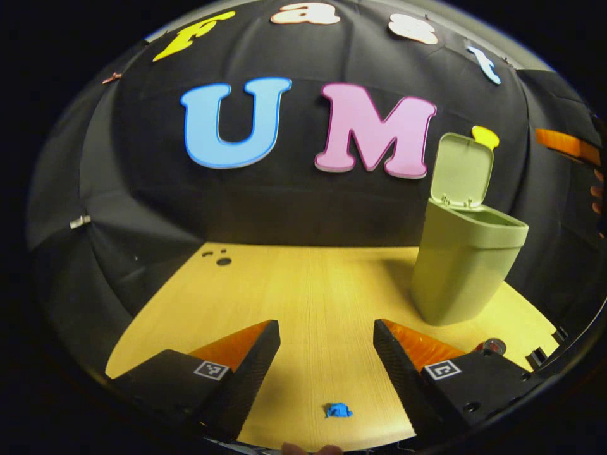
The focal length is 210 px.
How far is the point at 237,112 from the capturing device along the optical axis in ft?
1.450

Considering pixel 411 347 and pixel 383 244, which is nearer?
pixel 411 347

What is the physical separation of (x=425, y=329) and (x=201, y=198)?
2.424 feet

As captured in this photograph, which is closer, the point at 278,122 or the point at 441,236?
the point at 441,236

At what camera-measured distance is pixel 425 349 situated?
7.8cm

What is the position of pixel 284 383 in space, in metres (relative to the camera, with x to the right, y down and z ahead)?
(-0.039, 0.287, 0.234)

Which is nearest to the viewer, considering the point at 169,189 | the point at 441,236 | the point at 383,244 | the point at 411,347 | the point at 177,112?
the point at 411,347

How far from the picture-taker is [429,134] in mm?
472

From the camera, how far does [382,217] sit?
63.0cm

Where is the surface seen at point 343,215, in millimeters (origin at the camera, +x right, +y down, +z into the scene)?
(125, -45, 631)

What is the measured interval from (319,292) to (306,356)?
0.682 feet

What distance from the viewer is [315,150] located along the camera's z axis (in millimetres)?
514

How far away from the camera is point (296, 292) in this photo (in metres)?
0.487

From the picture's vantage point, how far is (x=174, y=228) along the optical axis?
637mm

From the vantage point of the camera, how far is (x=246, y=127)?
0.465m

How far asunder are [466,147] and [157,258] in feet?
3.615

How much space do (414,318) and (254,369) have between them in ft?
1.400

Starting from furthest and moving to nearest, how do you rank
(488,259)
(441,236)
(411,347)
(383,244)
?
(383,244) → (441,236) → (488,259) → (411,347)

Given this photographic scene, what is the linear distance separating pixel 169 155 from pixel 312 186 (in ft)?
1.521

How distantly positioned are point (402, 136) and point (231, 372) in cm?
64.8

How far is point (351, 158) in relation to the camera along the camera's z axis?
524mm

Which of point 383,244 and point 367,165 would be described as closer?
point 367,165

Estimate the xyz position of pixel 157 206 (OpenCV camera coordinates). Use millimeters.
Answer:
(-515, -84, 570)
